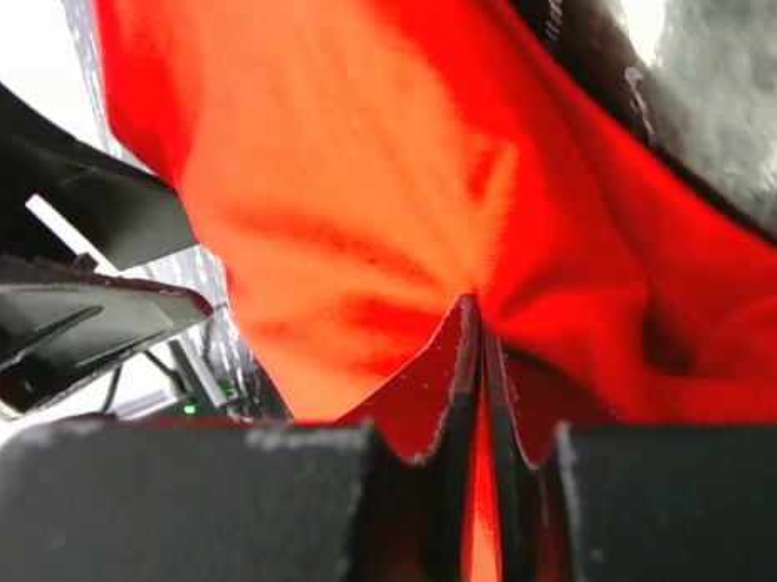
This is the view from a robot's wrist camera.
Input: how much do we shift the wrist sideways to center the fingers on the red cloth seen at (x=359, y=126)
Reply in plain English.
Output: To be in line with the red cloth seen at (x=359, y=126), the fingertips should slide 0.029 m to the left.
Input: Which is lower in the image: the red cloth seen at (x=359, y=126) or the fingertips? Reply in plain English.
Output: The fingertips are lower in the image.
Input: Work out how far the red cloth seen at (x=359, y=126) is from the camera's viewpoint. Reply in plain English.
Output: The range from the camera to the red cloth seen at (x=359, y=126) is 0.157 m.
